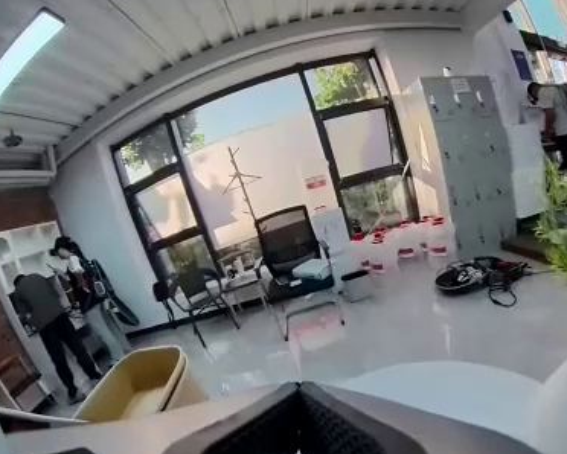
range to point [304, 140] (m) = 2.58
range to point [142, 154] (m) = 2.75
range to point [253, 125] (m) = 2.63
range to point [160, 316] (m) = 2.65
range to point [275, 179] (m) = 2.64
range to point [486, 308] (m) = 1.11
